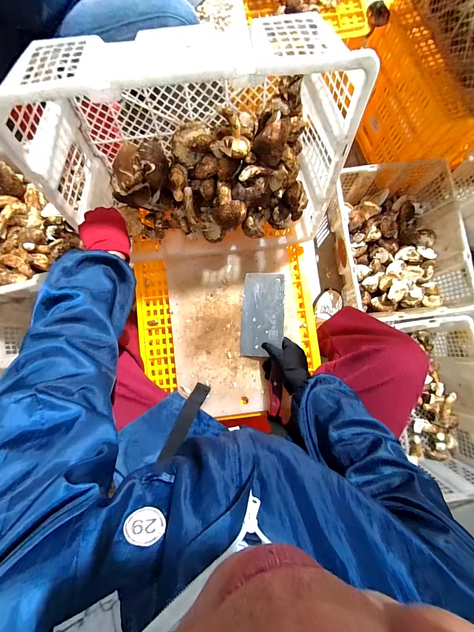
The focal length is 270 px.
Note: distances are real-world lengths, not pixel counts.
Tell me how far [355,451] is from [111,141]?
0.687 m

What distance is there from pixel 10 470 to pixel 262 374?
44.7 centimetres

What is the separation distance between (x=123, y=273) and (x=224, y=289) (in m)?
0.240

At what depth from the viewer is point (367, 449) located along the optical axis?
1.309 ft

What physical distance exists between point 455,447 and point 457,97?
0.964 meters

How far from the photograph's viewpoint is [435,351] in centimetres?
88.6

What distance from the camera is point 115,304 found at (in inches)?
17.04

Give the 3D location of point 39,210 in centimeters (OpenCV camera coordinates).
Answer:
(-49.0, -26.2, 66.5)

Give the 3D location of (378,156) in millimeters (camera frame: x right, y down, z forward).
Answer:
(483, -547, 920)

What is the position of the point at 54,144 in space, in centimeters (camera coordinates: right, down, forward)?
(-28.4, -26.7, 41.7)

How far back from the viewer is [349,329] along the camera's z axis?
0.619 metres

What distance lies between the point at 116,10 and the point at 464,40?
2.462 ft

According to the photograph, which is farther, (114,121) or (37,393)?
(114,121)

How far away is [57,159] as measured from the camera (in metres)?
0.422

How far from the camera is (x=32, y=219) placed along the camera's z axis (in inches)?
25.93

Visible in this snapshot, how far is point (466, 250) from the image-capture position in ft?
2.484

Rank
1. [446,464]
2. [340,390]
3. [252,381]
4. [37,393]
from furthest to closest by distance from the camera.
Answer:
[446,464], [252,381], [340,390], [37,393]

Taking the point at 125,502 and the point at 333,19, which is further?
the point at 333,19

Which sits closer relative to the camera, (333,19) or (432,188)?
(333,19)

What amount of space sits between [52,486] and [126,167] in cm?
50.6

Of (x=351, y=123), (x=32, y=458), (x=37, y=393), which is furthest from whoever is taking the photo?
(x=351, y=123)

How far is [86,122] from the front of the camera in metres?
0.475

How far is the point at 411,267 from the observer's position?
2.773 feet
